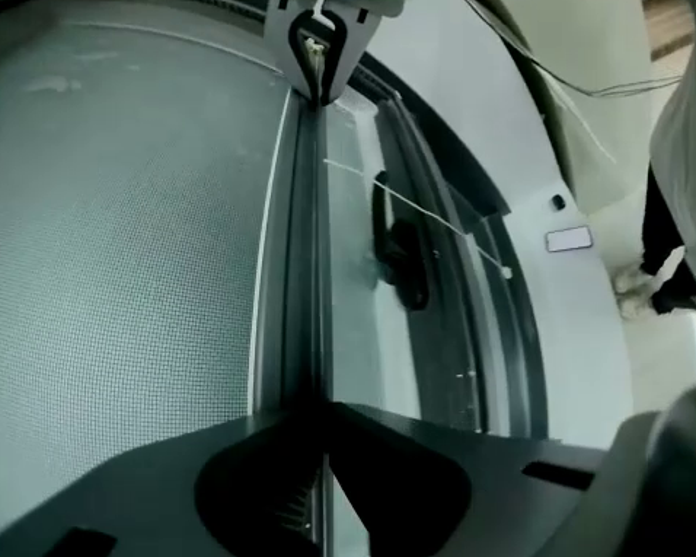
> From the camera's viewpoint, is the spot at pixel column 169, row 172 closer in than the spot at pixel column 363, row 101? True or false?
True
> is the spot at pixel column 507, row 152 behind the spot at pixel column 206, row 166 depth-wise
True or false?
True
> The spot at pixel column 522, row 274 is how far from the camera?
0.740m
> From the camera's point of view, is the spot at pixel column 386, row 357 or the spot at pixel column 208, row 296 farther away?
The spot at pixel column 386, row 357
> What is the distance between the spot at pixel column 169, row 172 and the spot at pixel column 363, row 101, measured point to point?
0.419m
